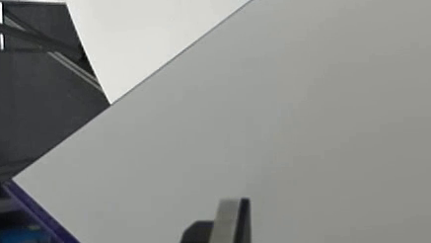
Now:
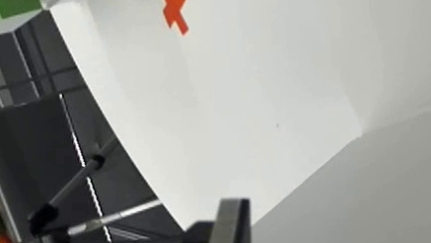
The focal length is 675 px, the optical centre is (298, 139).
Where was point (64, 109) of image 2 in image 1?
out of view
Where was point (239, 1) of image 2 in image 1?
out of view
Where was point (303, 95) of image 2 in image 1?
out of view
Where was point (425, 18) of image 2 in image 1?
out of view
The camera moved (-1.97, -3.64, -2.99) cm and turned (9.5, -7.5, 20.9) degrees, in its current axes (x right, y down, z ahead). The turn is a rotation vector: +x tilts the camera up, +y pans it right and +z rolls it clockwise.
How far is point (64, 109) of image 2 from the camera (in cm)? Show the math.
Match in image 1: out of view, so can't triangulate
Estimated depth ~ 226.4 cm
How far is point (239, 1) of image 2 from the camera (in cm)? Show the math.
Match in image 1: out of view, so can't triangulate
Estimated depth ~ 54.0 cm
